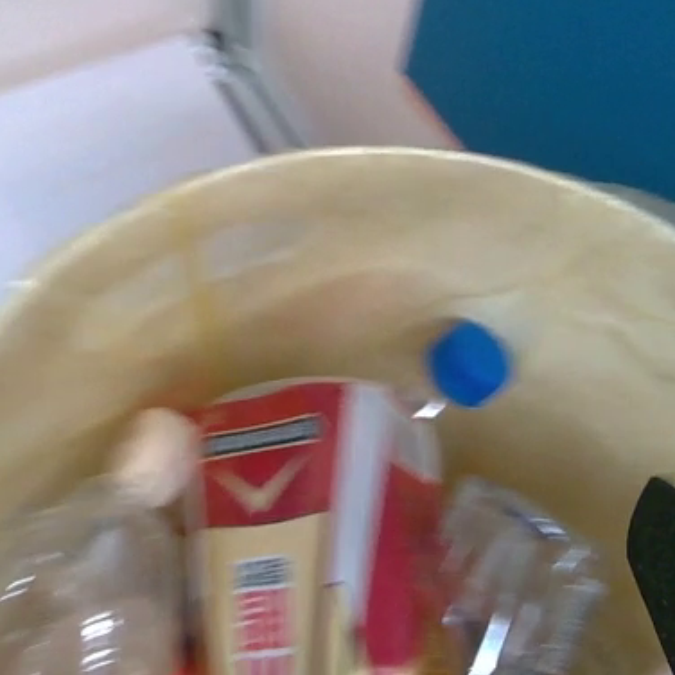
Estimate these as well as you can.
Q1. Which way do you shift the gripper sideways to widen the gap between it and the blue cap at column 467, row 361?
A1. Left.

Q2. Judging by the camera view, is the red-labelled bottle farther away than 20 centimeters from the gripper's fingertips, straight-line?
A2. No.

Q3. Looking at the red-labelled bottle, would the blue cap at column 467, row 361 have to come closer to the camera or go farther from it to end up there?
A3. Closer.

